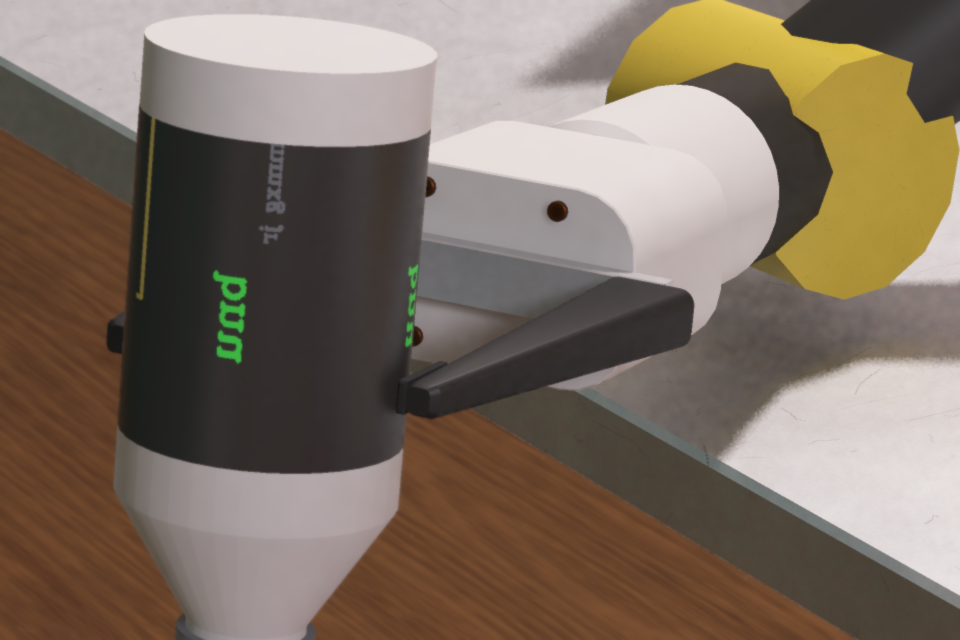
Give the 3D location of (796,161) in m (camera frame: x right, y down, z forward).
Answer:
(0.084, -0.042, 1.073)

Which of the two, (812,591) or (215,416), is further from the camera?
(812,591)

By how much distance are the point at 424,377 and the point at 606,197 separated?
0.111m

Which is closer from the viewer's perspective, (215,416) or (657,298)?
(215,416)

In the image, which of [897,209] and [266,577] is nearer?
[266,577]

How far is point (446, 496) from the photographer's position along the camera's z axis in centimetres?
279.5

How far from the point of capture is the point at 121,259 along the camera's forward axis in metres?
3.274

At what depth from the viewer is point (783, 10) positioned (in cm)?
140.2

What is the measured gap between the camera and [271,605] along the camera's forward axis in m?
0.850

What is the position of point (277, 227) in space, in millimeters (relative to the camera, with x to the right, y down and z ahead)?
(-41, -19, 817)

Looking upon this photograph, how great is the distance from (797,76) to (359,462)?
0.292m

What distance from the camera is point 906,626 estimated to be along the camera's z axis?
3.211 feet

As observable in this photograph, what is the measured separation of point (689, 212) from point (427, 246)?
6.5cm

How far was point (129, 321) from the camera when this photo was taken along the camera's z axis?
843 millimetres

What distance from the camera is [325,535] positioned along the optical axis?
838 millimetres

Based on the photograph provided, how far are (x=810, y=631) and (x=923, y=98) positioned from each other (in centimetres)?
148.5

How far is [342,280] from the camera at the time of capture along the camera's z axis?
82.4cm

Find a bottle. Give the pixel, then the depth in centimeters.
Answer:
(269, 309), 82.1 centimeters
